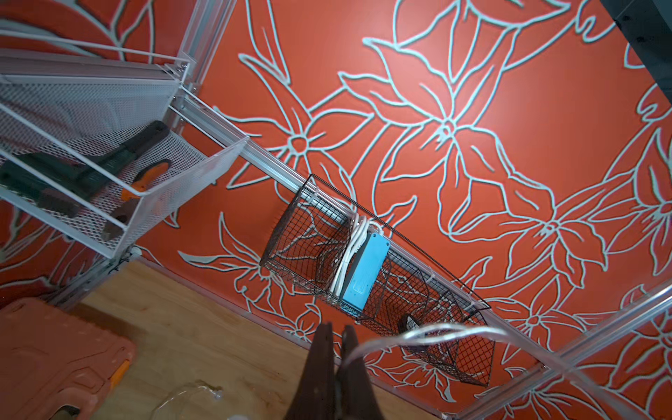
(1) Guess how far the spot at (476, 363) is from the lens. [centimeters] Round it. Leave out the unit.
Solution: 74
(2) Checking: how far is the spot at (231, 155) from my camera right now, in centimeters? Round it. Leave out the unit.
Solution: 38
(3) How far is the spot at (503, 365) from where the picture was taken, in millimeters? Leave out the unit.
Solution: 765
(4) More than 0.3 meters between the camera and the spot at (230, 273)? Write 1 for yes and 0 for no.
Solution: 1
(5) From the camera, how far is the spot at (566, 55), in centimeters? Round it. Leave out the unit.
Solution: 42
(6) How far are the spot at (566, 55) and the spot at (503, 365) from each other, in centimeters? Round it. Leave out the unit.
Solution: 83
